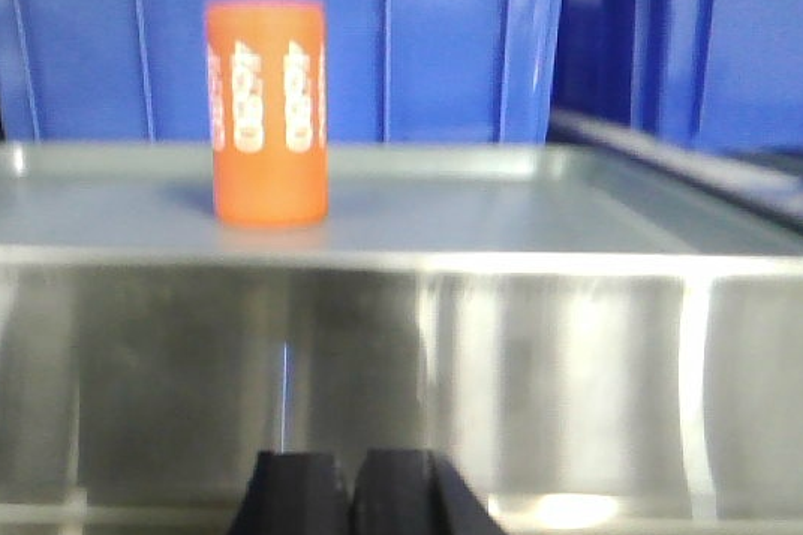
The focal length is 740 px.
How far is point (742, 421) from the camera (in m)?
0.196
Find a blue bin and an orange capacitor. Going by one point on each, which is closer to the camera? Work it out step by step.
Blue bin: pixel (438, 50), depth ≈ 42.2 cm
Orange capacitor: pixel (264, 39), depth ≈ 26.5 cm
Compare the depths: 26.5 < 42.2
Closer to the camera: orange capacitor
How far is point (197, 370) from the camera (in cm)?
19.8
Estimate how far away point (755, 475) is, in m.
0.210
